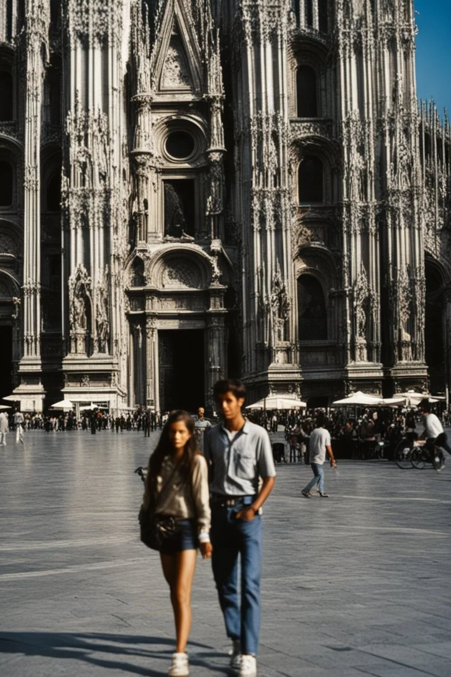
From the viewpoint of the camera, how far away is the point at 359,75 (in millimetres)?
48100

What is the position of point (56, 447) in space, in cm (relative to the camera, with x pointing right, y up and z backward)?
(-516, -333, -3040)

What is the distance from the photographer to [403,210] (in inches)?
1856

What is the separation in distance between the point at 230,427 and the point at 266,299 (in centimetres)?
4041

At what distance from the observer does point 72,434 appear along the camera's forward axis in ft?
136

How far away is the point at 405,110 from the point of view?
47858 millimetres

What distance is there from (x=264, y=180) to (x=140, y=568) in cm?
3950

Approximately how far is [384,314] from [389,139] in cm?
831

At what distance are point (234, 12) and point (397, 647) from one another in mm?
47677

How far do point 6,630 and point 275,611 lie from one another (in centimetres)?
180

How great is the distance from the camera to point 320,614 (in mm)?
6594

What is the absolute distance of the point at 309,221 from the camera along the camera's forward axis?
4928 cm

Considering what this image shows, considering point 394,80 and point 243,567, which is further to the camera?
point 394,80

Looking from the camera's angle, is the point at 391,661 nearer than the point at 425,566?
Yes

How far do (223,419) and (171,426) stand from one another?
1.69 ft

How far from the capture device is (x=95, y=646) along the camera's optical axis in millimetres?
5773

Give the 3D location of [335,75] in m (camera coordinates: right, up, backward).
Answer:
(5.40, 12.87, -49.03)

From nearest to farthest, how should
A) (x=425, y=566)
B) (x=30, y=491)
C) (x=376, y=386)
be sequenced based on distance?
(x=425, y=566), (x=30, y=491), (x=376, y=386)

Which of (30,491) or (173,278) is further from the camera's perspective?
(173,278)

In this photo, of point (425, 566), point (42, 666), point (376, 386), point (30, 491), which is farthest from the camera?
point (376, 386)

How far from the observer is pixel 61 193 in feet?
154

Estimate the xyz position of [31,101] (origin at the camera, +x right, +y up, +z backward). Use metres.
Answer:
(-9.37, 11.49, -48.27)

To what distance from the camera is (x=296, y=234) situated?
49.0 meters
